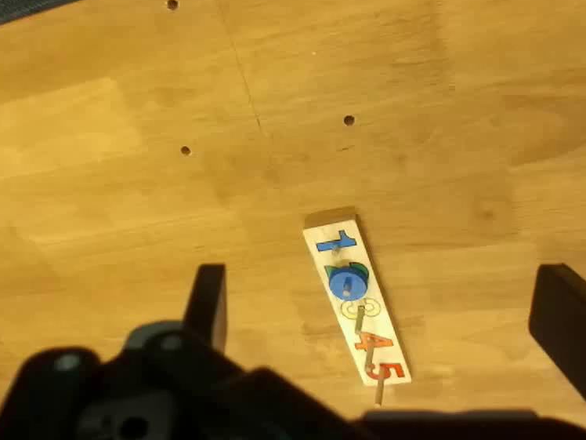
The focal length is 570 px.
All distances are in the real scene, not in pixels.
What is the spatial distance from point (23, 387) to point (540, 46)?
43.1 cm

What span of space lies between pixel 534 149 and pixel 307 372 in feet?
1.15

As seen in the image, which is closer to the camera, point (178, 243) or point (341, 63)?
point (341, 63)

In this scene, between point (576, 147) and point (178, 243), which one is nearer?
point (576, 147)

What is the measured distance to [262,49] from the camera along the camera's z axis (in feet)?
1.56

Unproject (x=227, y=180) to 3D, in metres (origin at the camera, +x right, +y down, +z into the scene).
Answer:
(-0.063, -0.038, 0.549)

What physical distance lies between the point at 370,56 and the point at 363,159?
0.09 m

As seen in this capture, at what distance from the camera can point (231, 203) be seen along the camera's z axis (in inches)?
22.17

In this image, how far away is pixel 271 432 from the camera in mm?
83

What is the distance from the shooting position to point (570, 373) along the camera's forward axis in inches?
5.64

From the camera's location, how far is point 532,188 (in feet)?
1.60

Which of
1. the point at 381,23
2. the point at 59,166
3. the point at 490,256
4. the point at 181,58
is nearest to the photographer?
the point at 381,23

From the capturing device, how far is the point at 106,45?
19.77 inches

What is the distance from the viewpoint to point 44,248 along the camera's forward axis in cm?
65.2

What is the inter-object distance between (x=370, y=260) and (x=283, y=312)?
124 millimetres

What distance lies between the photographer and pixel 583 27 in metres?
0.41

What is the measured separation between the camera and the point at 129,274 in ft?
2.12

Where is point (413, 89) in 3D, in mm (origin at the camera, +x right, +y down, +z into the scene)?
(96, -105, 465)

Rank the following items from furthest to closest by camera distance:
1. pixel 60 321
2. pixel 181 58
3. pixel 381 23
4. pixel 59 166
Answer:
1. pixel 60 321
2. pixel 59 166
3. pixel 181 58
4. pixel 381 23

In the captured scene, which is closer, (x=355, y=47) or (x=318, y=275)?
(x=355, y=47)

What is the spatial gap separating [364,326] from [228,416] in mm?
519

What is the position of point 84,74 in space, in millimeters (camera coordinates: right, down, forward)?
(-191, -133, 522)

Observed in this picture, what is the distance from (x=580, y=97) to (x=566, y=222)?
0.11 m
